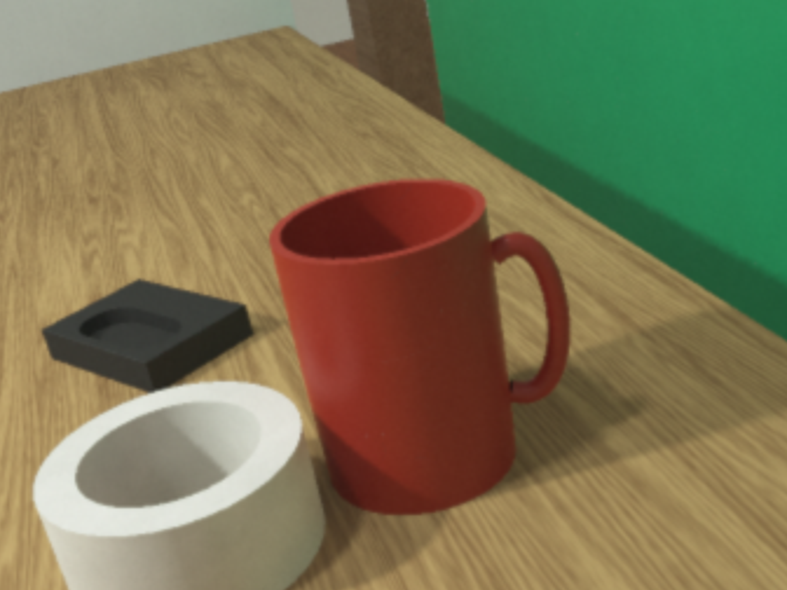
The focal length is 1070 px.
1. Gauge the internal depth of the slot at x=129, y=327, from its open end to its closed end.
1.0 cm
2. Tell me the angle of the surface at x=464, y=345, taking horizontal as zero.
89°
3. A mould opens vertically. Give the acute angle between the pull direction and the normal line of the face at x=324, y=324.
89°
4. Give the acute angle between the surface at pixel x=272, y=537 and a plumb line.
0°
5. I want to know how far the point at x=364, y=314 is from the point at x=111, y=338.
27.9 cm
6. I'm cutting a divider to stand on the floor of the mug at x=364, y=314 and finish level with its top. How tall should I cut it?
11.4 cm
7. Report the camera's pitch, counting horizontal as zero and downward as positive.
24°
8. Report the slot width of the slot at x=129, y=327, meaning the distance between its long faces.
3.7 cm
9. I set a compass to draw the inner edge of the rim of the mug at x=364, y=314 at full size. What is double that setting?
8.0 cm
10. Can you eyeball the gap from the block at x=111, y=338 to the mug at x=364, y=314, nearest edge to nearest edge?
13.0 cm
